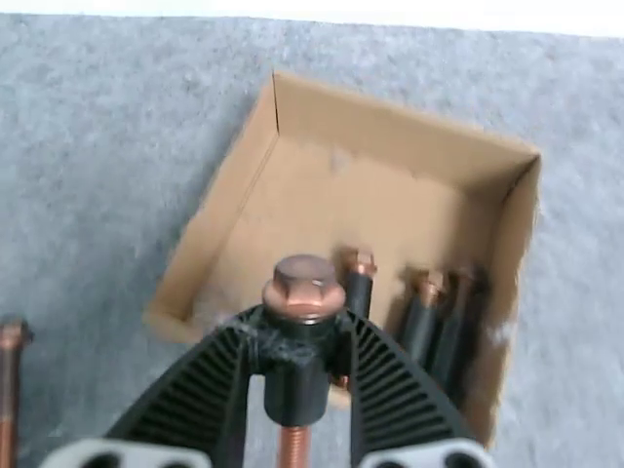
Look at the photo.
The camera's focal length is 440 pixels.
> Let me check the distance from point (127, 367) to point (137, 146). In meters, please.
~0.145 m.
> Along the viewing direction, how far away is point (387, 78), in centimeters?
~32.4 cm.
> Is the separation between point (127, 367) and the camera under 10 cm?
No.
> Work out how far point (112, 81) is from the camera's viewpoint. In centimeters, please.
~32.2 cm.
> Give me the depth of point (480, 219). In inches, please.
~10.6 in.
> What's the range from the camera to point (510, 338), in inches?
~7.5 in.
